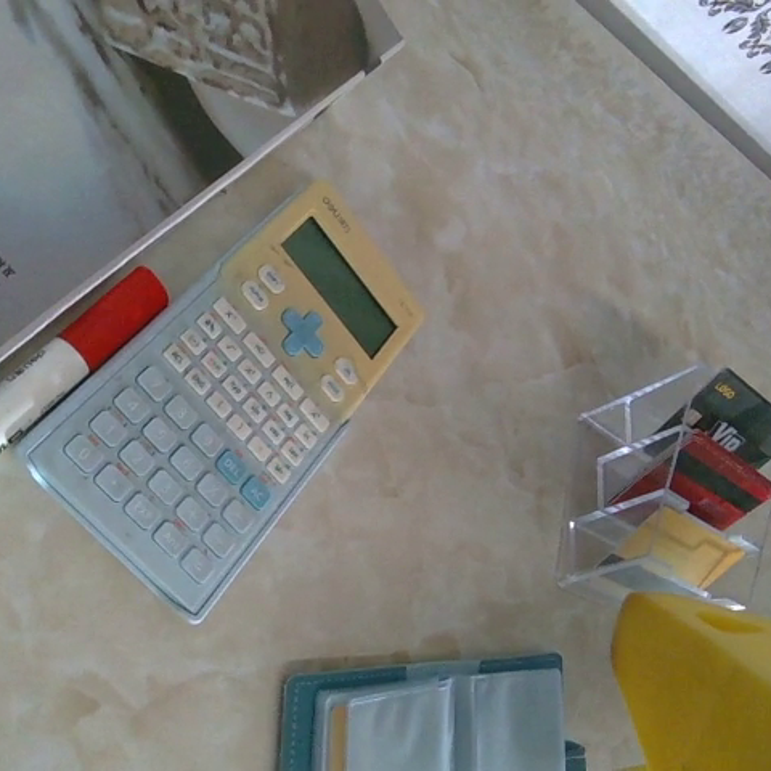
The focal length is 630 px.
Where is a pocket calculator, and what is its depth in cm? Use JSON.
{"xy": [180, 450], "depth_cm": 20.7}
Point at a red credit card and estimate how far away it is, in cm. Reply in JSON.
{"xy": [723, 489], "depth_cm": 32.8}
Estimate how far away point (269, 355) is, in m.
0.231
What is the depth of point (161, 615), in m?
0.213
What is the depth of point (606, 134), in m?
0.419
